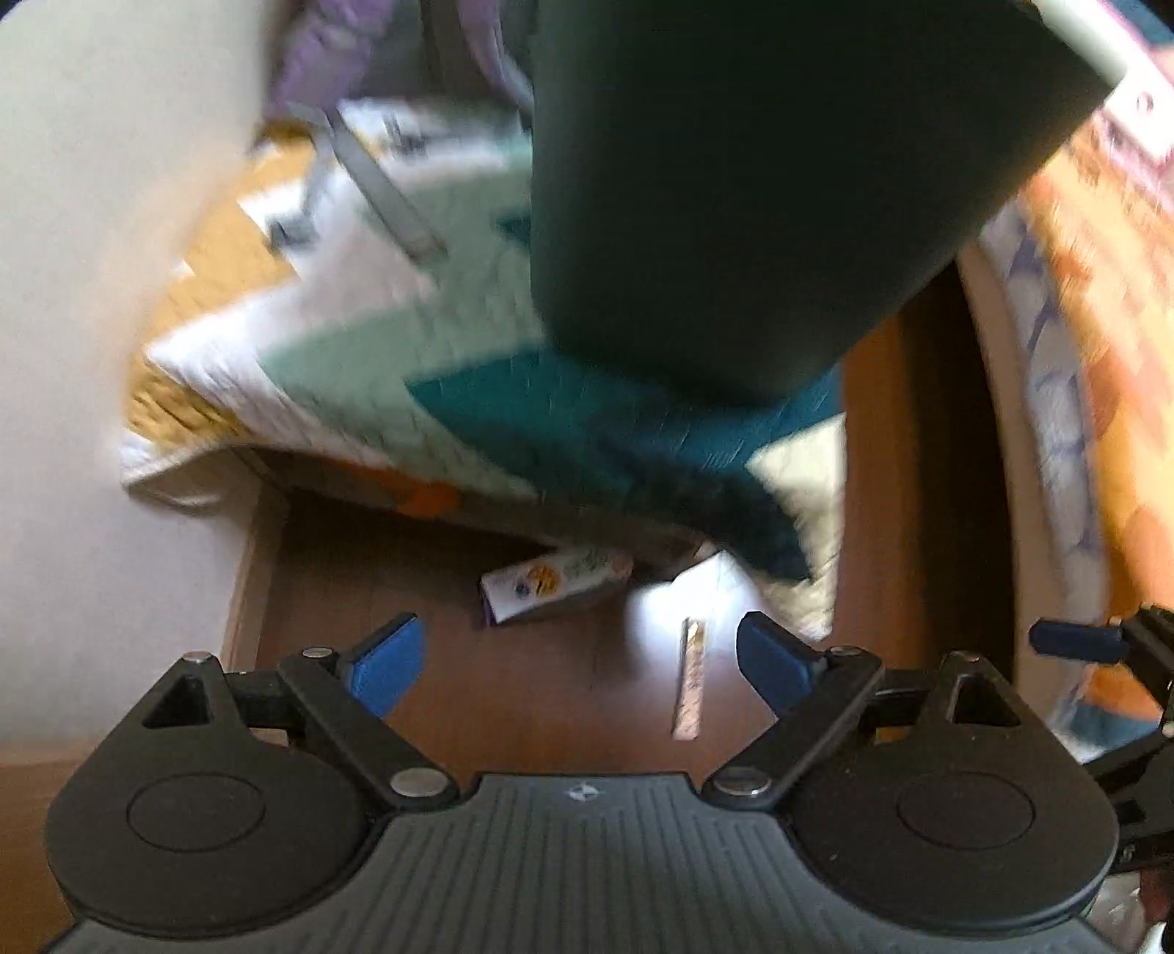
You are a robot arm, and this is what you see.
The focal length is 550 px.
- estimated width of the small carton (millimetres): 56
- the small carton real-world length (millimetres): 175
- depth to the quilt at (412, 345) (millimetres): 301
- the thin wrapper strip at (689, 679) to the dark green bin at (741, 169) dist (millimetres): 595
